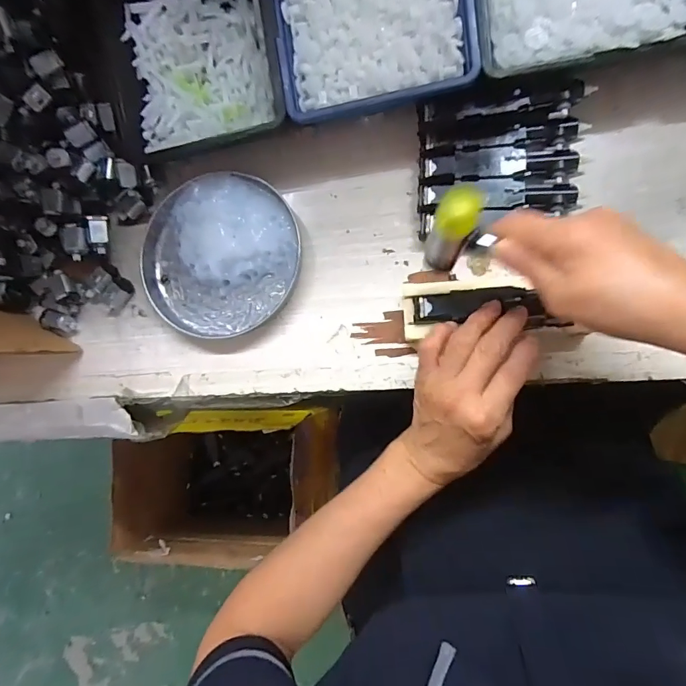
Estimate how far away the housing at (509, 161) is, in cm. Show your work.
Edges: (419, 168), (580, 157)
True span ≈ 13.0 cm
Span in the image = √((580 - 419)² + (168 - 157)²) = 161 px
Focal length ≈ 420 px
Depth = focal length × true span / span in the image = 420 × 13.0 / 161 = 33.9 cm
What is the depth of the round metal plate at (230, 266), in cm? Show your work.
Edges: (220, 171), (220, 339)
True span ≈ 14.8 cm
Span in the image = 339 - 171 = 168 px
Depth = focal length × true span / span in the image = 420 × 14.8 / 168 = 37.0 cm
